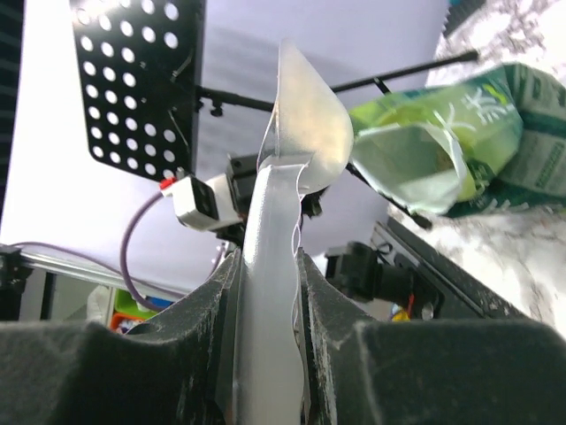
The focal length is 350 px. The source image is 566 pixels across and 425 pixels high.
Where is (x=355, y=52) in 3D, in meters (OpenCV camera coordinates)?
(0.156, -0.361, 0.772)

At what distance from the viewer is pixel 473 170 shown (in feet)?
0.937

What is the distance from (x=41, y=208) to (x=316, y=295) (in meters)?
0.972

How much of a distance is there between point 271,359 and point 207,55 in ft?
2.678

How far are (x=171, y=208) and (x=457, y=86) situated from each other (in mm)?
692

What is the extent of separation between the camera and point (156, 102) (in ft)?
2.109

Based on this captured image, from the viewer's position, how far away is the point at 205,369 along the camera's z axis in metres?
0.072

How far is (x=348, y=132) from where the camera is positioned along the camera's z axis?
6.86 inches

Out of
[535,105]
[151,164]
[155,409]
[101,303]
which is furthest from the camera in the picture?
[101,303]

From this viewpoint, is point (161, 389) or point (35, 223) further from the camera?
point (35, 223)

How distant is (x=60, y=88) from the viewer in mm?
778

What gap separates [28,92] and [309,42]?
64.9 cm

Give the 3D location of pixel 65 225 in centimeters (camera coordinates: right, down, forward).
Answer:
(-54.8, 2.7, 85.6)

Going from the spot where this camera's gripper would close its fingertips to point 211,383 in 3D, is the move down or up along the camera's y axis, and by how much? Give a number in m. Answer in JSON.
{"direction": "down", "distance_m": 0.019}

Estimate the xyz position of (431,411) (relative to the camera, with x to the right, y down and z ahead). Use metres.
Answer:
(0.012, 0.017, 0.029)

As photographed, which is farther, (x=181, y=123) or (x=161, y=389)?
(x=181, y=123)

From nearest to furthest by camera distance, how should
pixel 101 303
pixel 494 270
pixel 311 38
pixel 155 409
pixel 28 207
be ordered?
pixel 155 409
pixel 494 270
pixel 311 38
pixel 28 207
pixel 101 303

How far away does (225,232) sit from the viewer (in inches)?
17.66

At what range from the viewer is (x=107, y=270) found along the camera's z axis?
85.3 cm

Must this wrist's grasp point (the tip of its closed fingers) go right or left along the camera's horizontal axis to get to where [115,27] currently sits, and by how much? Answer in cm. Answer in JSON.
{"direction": "left", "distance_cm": 28.8}

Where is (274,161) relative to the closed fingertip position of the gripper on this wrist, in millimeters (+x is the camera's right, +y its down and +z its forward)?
(1, -44, 11)

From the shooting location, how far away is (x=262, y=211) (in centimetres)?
14.2

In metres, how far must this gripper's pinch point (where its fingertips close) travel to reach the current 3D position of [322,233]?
0.740

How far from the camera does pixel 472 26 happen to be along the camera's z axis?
601 millimetres

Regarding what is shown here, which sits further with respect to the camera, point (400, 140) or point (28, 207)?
point (28, 207)

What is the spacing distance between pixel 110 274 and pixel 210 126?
437 millimetres
